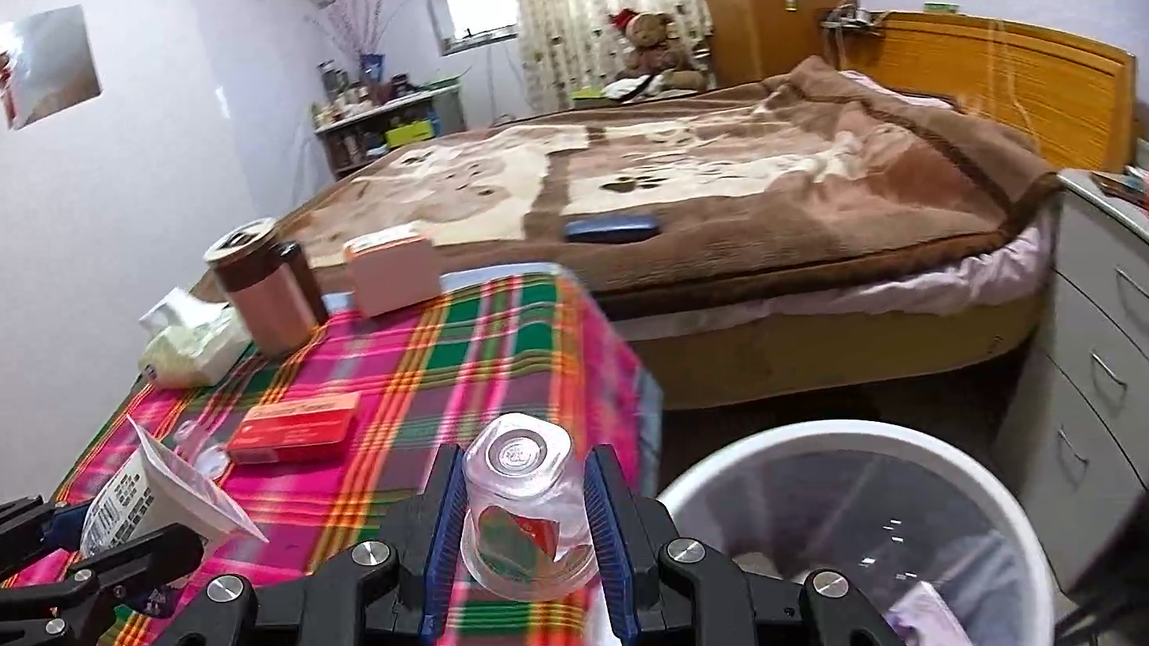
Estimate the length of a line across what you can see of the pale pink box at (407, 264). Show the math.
Actual span: about 9.2 cm
Opposite edges: (352, 280), (439, 256)
Span in pixels = sqrt((439 - 352)^2 + (280 - 256)^2) = 90 px
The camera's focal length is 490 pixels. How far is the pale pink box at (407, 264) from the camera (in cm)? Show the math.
Distance from the camera = focal length * actual span / span in pixels = 490 * 9.2 / 90 = 50.1 cm
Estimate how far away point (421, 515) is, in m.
0.088
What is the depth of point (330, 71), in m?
2.320
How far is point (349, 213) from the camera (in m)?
1.122
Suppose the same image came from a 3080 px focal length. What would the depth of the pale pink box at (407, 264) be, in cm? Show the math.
Distance from the camera = focal length * actual span / span in pixels = 3080 * 9.2 / 90 = 314.8 cm
